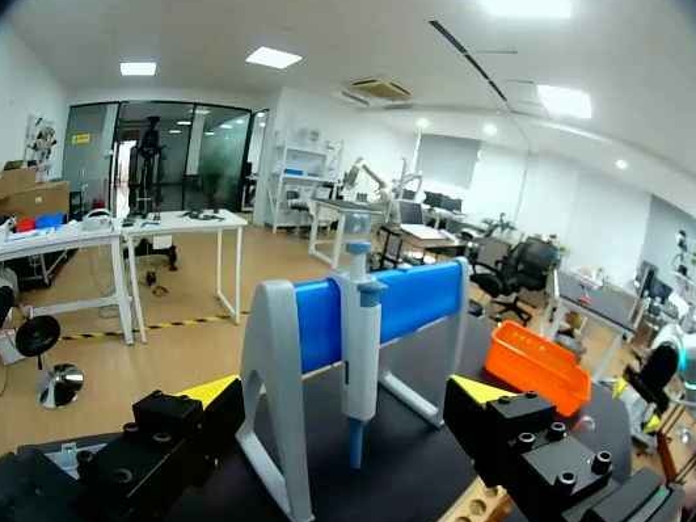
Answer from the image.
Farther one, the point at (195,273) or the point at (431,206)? point at (431,206)
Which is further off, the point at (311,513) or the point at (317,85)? point at (317,85)
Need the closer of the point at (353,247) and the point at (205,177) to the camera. point at (353,247)
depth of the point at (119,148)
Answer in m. 3.56
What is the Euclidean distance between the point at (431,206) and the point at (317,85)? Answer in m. 3.47
